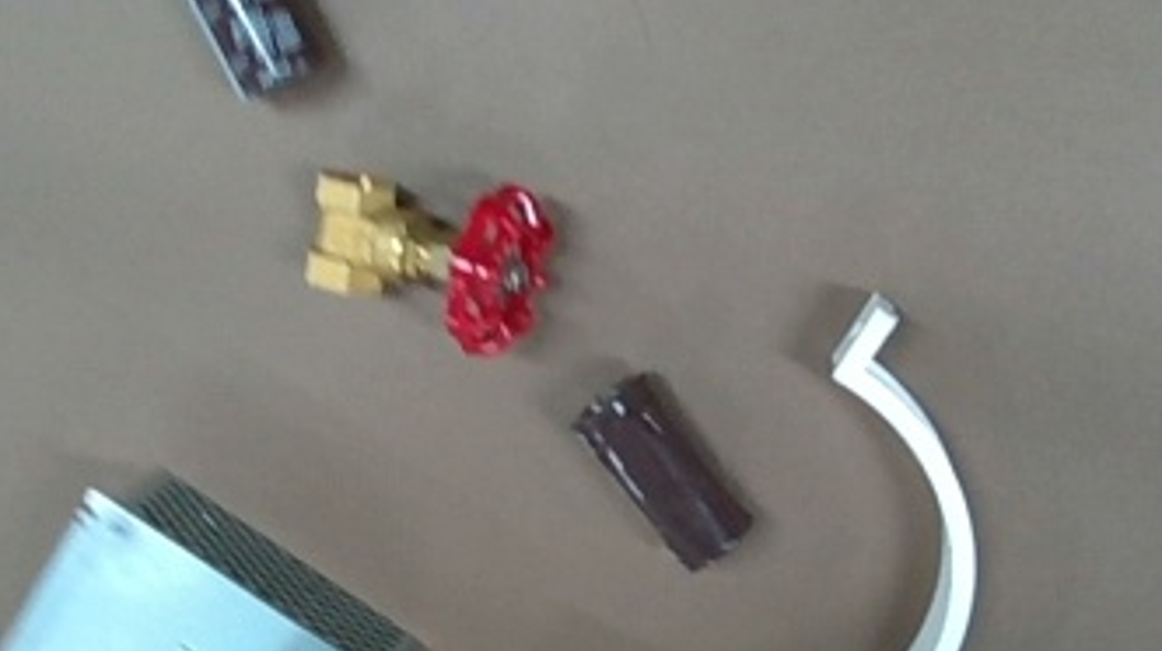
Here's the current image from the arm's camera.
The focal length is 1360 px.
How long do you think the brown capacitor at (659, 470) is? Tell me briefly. around 64 mm
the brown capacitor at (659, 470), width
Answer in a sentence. My estimate is 30 mm.
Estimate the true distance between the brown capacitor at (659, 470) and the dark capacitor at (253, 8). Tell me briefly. approx 182 mm
